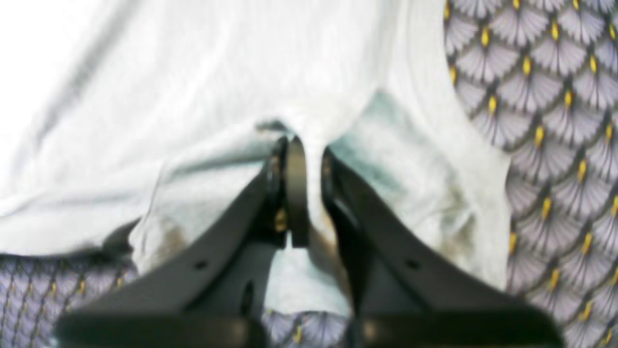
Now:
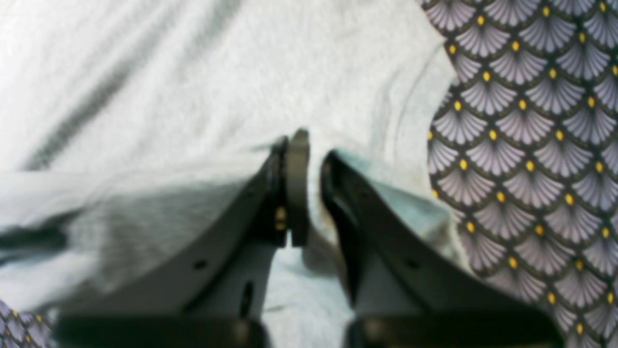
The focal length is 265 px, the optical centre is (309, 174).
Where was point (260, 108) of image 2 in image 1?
[266, 14]
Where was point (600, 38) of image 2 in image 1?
out of view
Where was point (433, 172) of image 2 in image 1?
[448, 56]
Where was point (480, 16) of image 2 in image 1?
out of view
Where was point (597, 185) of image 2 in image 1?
out of view
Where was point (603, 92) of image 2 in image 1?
out of view
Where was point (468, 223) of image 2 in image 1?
[487, 105]
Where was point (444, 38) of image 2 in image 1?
out of view
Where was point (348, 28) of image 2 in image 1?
out of view
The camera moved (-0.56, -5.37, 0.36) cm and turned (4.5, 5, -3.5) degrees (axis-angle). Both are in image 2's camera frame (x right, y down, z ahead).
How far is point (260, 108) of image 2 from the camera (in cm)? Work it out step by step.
In image 1: (266, 14)
Lens distortion: small
Without the rotation = (266, 14) rotated by (-4.5, -5, 3.5) degrees = (253, 36)
Parallax in y = 36 − 108 = -72 px
Pixels from centre = 36 − 174 = -138 px
Depth = (focal length × move down − pixels from centre × move ahead) ÷ parallax = (265 × (-5.37) − (-138) × 0.36) ÷ (-72) = (-1423.05 − (-49.68)) ÷ (-72) = -1373.37 ÷ (-72) = 19.1 cm
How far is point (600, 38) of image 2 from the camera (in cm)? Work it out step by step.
In image 1: out of view, so can't triangulate
Estimated depth ≈ 16.7 cm
